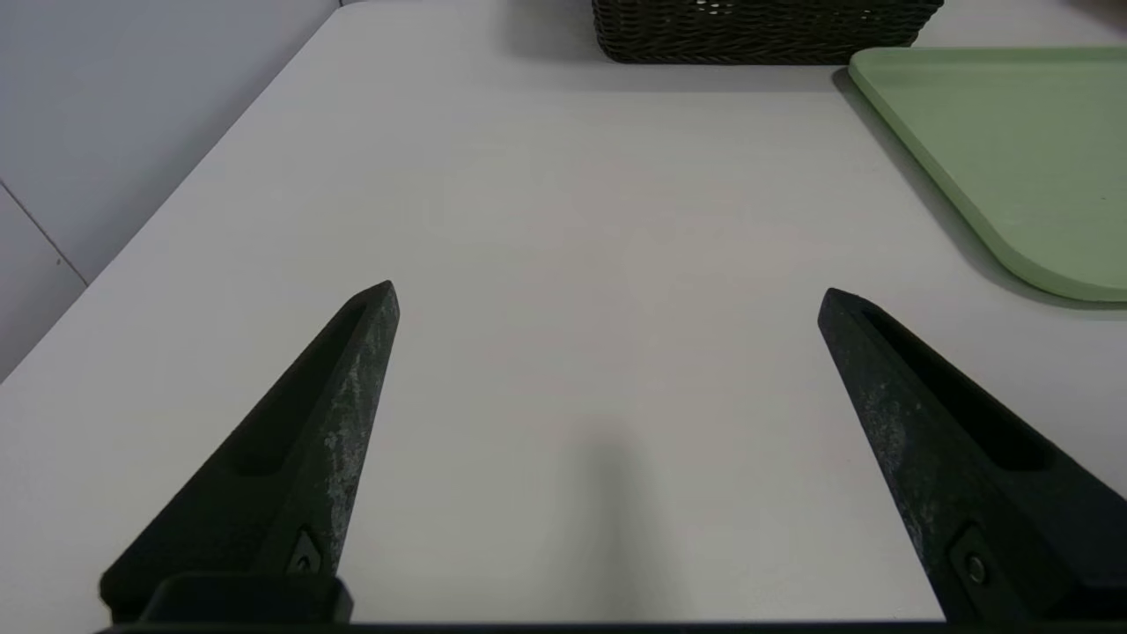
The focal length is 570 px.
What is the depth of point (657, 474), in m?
0.19
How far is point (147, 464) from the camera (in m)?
0.19
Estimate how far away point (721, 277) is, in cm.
25.8
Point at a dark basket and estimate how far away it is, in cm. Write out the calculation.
Position in the image: (659, 32)
Edge pixels: (598, 32), (917, 32)
Apparent size = 917 - 598 = 319 px
True size: about 23.4 cm
Distance = focal length * true size / apparent size = 570 * 23.4 / 319 = 41.8 cm
